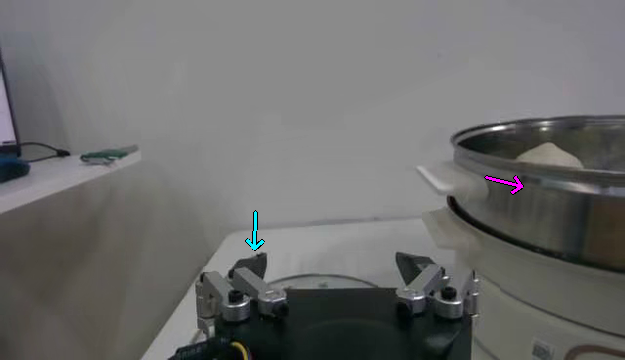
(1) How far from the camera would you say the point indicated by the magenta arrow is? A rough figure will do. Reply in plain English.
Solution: Measured from the camera, the point indicated by the magenta arrow is 26cm away.
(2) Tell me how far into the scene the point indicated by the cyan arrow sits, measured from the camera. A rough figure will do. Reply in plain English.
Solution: The point indicated by the cyan arrow appears at a camera distance of 63cm.
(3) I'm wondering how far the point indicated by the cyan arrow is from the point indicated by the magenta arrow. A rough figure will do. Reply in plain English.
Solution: From the point indicated by the magenta arrow to the point indicated by the cyan arrow it is 49cm.
